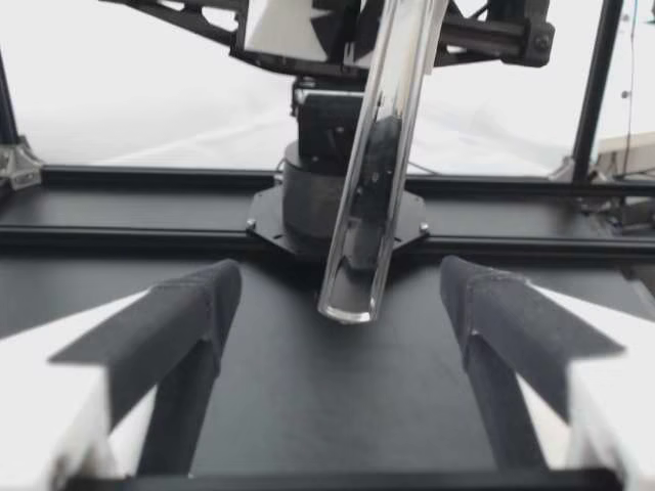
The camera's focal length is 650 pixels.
| depth of the surface at 269,321 (centimeters) | 59.1 |
| viewer distance to the surface at 258,121 (centimeters) | 106.7 |
| the surface at 150,191 depth value (centimeters) | 81.9 |
| distance camera to the surface at 49,197 (centimeters) | 80.0 |
| the surface at 227,112 camera depth (centimeters) | 105.2 |
| the surface at 238,403 z distance from camera (centimeters) | 50.1 |
